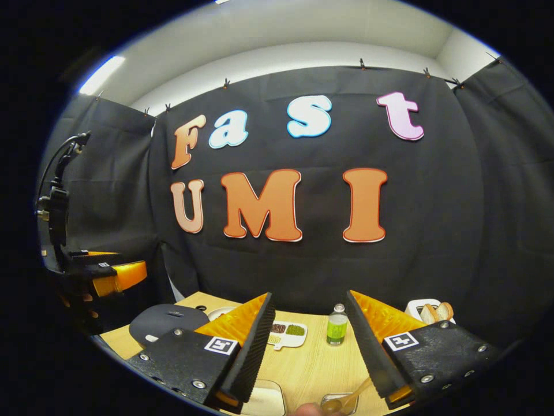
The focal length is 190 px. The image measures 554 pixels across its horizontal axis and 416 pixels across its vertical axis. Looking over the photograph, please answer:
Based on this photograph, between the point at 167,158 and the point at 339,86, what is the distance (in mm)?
996

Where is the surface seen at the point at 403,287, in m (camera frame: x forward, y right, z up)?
(0.541, 0.487, -0.363)

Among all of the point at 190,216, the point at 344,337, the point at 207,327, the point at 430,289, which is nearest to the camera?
the point at 207,327

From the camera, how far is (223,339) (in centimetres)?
7.1

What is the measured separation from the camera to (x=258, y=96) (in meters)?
0.721

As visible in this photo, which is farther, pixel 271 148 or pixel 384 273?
pixel 271 148

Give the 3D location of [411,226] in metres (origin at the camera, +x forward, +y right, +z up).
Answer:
(0.539, 0.484, -0.077)

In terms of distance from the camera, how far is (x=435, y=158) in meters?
0.489

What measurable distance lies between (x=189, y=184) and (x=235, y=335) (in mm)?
910

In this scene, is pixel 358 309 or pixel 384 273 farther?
pixel 384 273

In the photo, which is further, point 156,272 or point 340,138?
point 156,272

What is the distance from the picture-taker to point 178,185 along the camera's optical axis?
35.15 inches

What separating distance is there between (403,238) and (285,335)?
587 mm

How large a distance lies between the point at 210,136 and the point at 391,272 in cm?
105.1

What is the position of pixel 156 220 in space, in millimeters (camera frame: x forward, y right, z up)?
(938, -732, -77)

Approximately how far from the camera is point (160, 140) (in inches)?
34.83

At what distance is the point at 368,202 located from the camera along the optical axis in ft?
1.948

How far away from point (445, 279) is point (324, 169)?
2.421 feet

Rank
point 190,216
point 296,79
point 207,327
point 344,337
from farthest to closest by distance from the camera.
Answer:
point 190,216, point 296,79, point 344,337, point 207,327

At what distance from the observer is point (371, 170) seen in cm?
58.5

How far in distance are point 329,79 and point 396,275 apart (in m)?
0.996

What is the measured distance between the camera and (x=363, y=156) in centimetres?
59.3

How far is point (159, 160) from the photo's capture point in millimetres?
901
